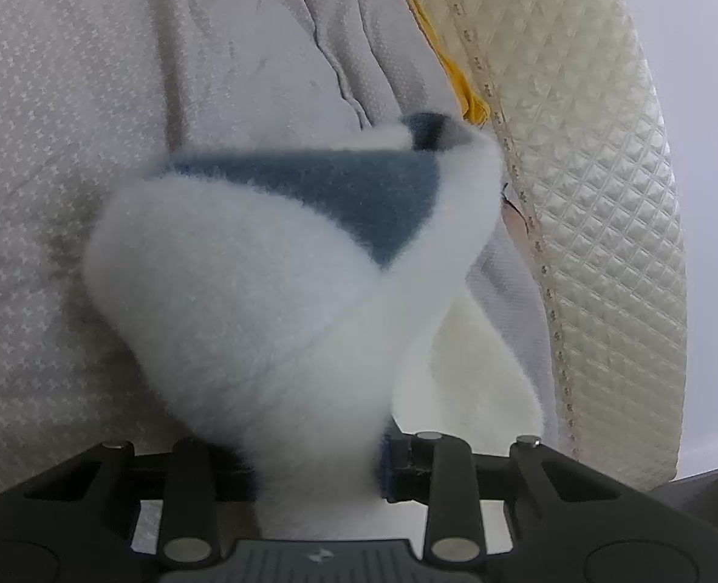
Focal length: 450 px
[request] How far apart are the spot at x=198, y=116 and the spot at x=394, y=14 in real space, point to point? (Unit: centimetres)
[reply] 40.8 centimetres
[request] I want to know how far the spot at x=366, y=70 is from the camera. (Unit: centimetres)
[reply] 46.6 centimetres
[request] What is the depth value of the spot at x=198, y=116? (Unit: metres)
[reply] 0.198 metres
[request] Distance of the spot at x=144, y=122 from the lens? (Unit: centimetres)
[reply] 16.6 centimetres
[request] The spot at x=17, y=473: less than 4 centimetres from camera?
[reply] No
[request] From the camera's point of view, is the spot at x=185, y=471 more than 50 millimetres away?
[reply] Yes
